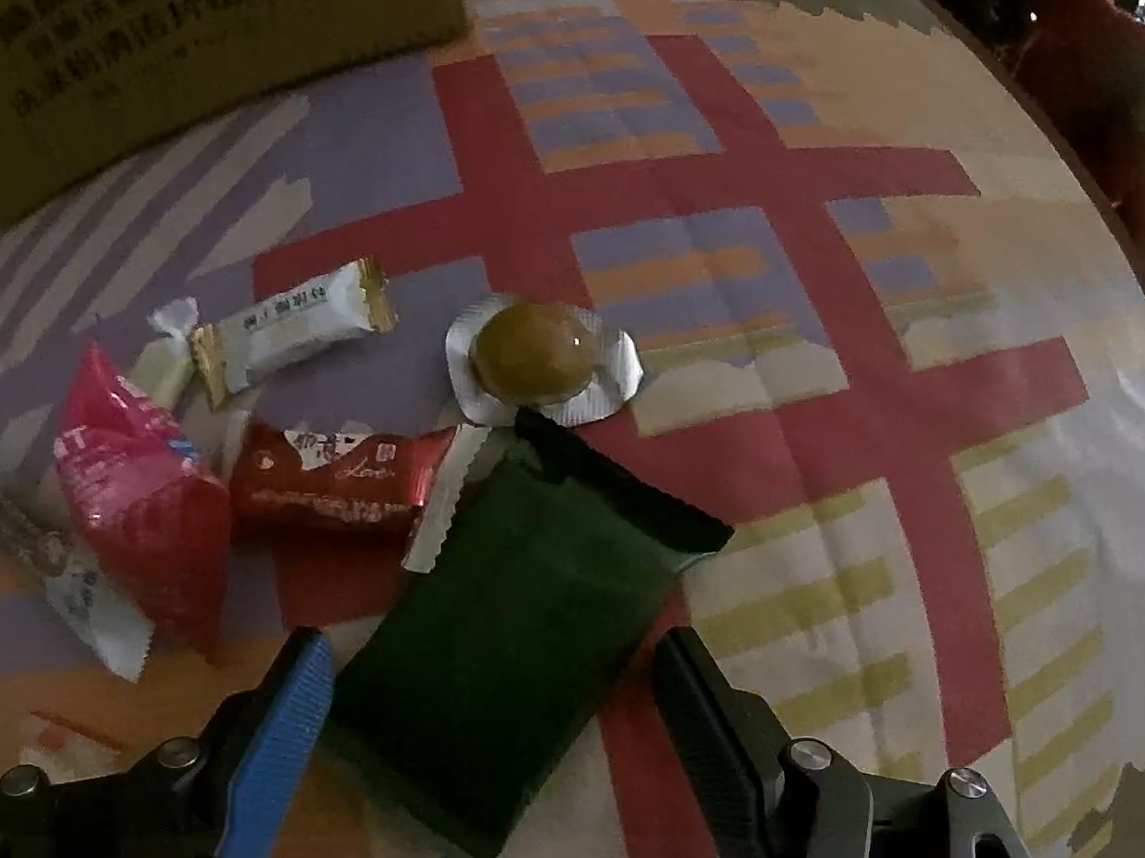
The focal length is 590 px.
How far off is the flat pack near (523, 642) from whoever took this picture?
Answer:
11.6 cm
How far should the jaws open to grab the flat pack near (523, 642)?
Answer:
4.5 cm
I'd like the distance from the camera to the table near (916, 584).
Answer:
11.8 cm
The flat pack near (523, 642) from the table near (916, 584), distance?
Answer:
10.0 cm
